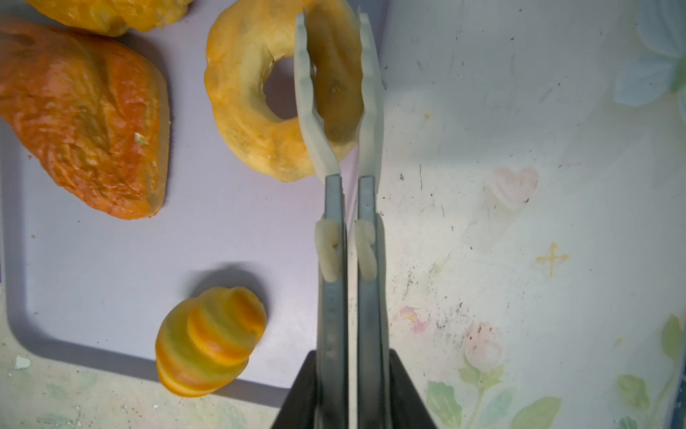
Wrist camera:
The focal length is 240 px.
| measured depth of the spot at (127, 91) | 159 millimeters |
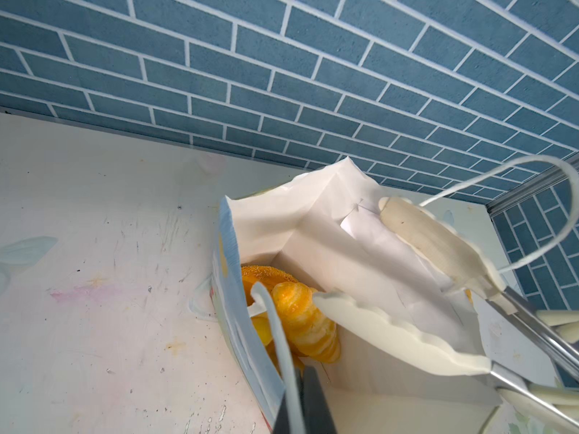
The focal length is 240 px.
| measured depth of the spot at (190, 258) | 396 millimeters |
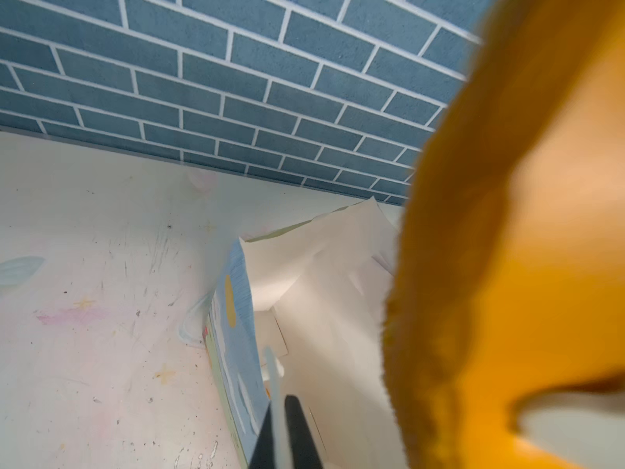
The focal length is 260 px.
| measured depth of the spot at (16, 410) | 234 millimeters |
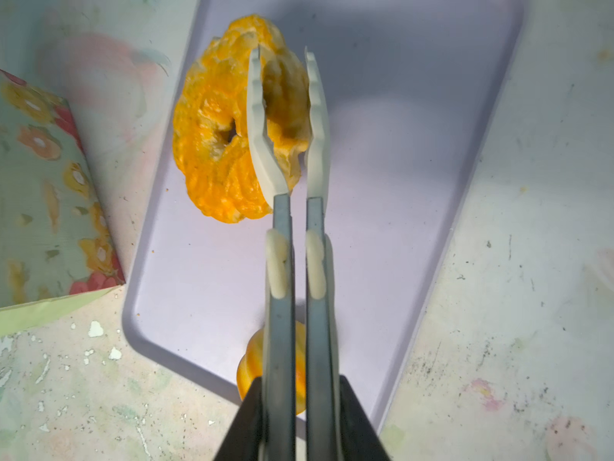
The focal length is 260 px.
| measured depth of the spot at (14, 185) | 194 millimeters |
